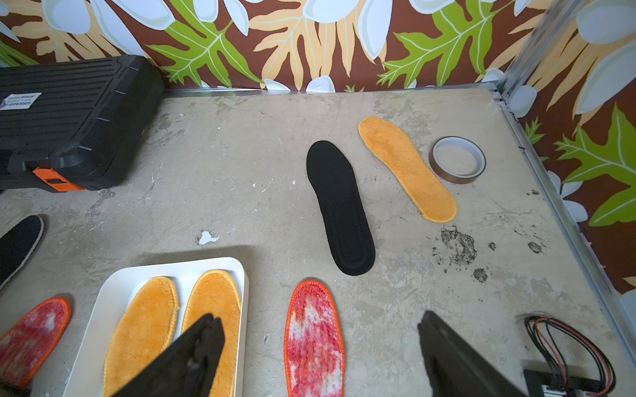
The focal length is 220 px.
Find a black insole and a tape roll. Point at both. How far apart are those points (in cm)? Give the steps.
Black insole: at (330, 171), depth ≈ 39.3 cm
Tape roll: at (449, 141), depth ≈ 40.7 cm
Gap across the image ≈ 22.5 cm
Depth gap = 40.7 - 39.3 = 1.4 cm
Total distance = sqrt(gap across the image^2 + depth gap^2) = sqrt(22.5^2 + 1.4^2) = 22.5 cm
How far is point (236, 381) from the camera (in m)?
0.251
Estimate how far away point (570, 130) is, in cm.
39.6
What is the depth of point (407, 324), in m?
0.286
